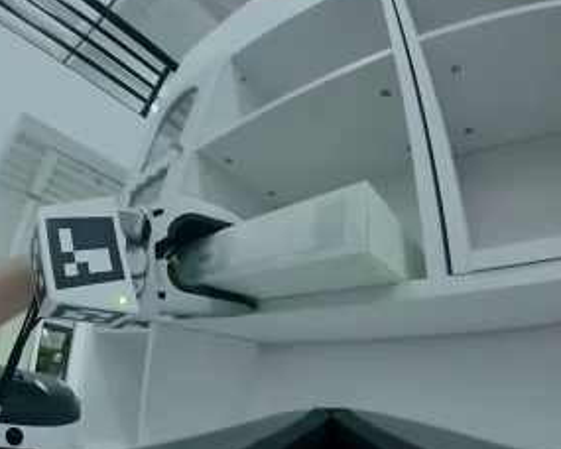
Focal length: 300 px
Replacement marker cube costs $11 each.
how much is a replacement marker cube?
A replacement marker cube costs $11.
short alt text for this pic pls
Long pale box on white shelving
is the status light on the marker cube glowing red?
No, the small light on the cube is yellow-green.
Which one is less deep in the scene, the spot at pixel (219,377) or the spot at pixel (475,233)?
the spot at pixel (475,233)
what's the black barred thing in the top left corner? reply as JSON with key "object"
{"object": "railing"}
